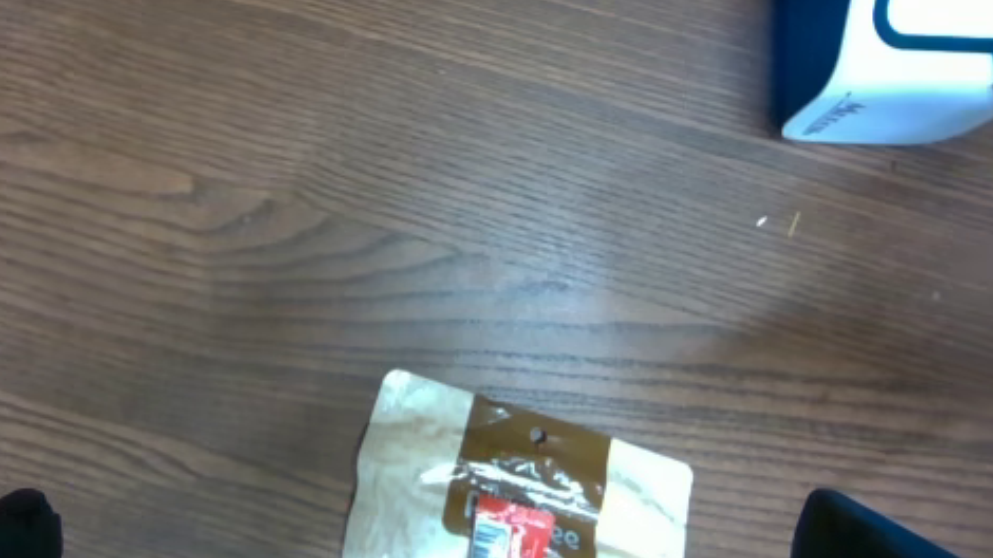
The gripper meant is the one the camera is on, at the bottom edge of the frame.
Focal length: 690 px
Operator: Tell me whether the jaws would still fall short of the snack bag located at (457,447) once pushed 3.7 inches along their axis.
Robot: Yes
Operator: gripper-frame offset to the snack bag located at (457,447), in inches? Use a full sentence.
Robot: The hand-frame displacement from the fingertips to the snack bag located at (457,447) is 0.8 inches right, 5.2 inches down and 7.2 inches forward.
